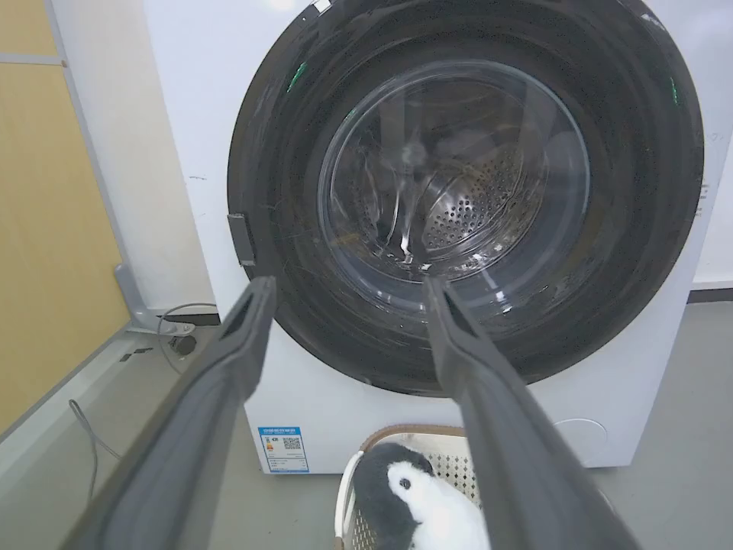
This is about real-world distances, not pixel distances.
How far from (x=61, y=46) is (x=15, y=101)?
0.21m

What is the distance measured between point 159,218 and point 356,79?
2.820 ft

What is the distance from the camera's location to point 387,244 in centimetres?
50.1

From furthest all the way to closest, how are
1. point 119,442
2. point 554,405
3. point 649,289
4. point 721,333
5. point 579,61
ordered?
point 721,333
point 119,442
point 554,405
point 649,289
point 579,61

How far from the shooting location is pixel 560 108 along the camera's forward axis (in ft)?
1.28

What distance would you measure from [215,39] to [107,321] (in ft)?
3.00

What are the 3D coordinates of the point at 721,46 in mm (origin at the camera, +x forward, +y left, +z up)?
(345, -347, 224)

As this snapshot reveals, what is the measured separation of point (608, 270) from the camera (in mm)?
423

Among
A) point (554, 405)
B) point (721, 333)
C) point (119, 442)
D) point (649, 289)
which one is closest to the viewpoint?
point (649, 289)

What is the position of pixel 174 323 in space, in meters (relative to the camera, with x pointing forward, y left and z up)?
(1.098, 0.573, -0.145)

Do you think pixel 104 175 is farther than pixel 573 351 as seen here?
Yes

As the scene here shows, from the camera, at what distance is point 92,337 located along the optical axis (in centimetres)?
94.4

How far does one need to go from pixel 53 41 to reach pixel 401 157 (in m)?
0.94

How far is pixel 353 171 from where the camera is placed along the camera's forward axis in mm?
447

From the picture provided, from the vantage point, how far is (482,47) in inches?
13.69

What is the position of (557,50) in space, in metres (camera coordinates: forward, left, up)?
(0.336, -0.176, 0.207)

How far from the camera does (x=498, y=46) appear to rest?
34.5cm

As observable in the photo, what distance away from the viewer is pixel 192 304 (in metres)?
1.13

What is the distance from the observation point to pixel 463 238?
1.617 ft

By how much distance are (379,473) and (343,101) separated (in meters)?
0.45

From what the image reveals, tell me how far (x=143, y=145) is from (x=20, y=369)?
0.59 meters

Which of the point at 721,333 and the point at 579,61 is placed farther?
the point at 721,333
